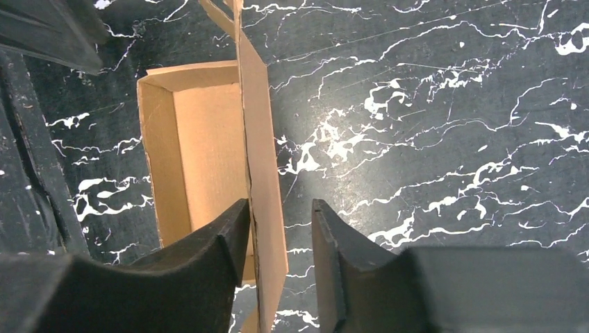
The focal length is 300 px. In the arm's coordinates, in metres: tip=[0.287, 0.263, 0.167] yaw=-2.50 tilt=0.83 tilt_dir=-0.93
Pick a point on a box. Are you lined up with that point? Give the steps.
Box: at (205, 114)
Where the gripper would land, going straight down: (285, 180)
Error right in the picture ≈ -0.077 m
Error up in the picture ≈ 0.066 m
Picture right, in the arm's axes = (cos(yaw), sin(yaw)) = (cos(-2.50), sin(-2.50)) = (-0.801, -0.598)
Picture up, in the arm's axes = (-sin(yaw), cos(yaw)) = (0.598, -0.801)
Move = error right * picture right + error up * picture up = -0.077 * (-0.801, -0.598) + 0.066 * (0.598, -0.801) = (0.101, -0.007) m
Goal = tip + move = (0.287, 0.263) + (0.101, -0.007) = (0.388, 0.256) m
Length of the move = sqrt(0.101^2 + (-0.007)^2) = 0.101 m
Lined up (within 0.02 m)? 0.101 >= 0.02, so no
